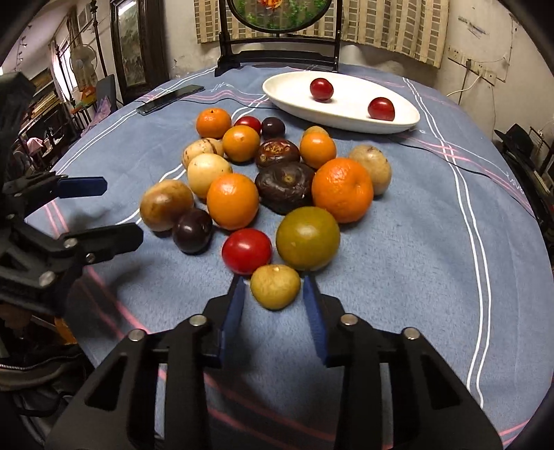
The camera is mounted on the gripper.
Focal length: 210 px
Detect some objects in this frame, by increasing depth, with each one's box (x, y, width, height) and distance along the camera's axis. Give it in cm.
1. pale yellow fruit: [250, 265, 51, 45]; 10.6 cm
2. green round fruit: [276, 206, 64, 64]; 11.1 cm
3. red cherry tomato: [222, 228, 50, 47]; 12.0 cm
4. brown round fruit: [172, 208, 42, 46]; 13.2 cm
5. brown round fruit: [140, 180, 54, 52]; 13.5 cm
6. pale yellow fruit: [349, 144, 43, 52]; 14.6 cm
7. pale yellow fruit: [187, 153, 46, 47]; 15.3 cm
8. brown round fruit: [255, 162, 60, 53]; 15.4 cm
9. pale yellow fruit: [181, 138, 43, 31]; 17.3 cm
10. brown round fruit: [255, 138, 46, 31]; 18.6 cm
11. brown round fruit: [223, 125, 37, 38]; 18.9 cm
12. red cherry tomato: [234, 116, 28, 18]; 21.8 cm
13. brown round fruit: [262, 117, 24, 23]; 22.0 cm
14. red cherry tomato: [368, 97, 27, 24]; 23.3 cm
15. red cherry tomato: [310, 78, 24, 23]; 27.6 cm
16. white oval plate: [262, 71, 158, 63]; 28.3 cm
17. black smartphone: [137, 85, 68, 31]; 35.5 cm

